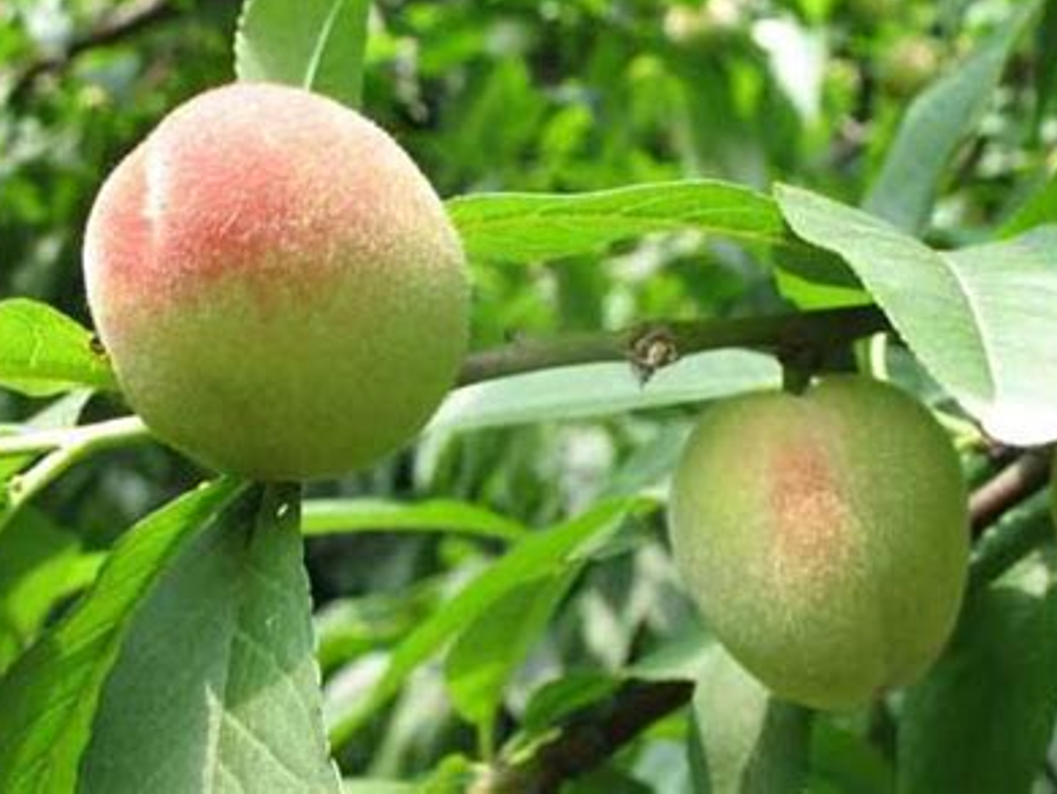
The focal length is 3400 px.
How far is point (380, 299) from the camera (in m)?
0.420
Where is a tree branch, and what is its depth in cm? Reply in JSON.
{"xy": [676, 340], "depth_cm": 45.8}
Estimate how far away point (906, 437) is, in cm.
45.8
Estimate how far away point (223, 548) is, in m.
0.452
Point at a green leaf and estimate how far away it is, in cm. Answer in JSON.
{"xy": [622, 220], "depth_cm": 45.5}
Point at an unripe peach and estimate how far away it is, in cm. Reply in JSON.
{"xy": [277, 285], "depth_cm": 41.6}
